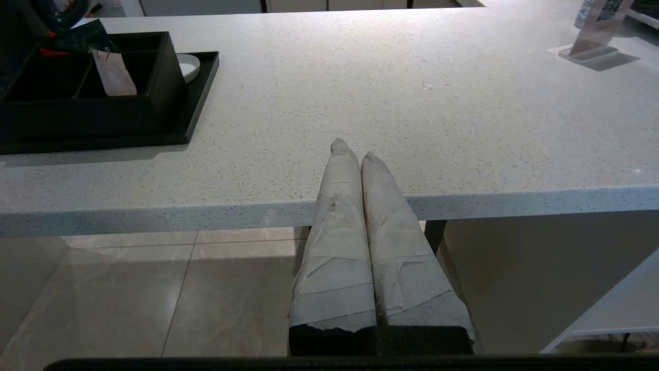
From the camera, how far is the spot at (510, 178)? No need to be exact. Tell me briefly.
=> 0.34 metres or so.
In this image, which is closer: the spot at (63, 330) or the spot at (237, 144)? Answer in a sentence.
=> Pretty sure it's the spot at (237, 144).
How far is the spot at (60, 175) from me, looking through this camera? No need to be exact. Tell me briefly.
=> Close to 0.35 metres.
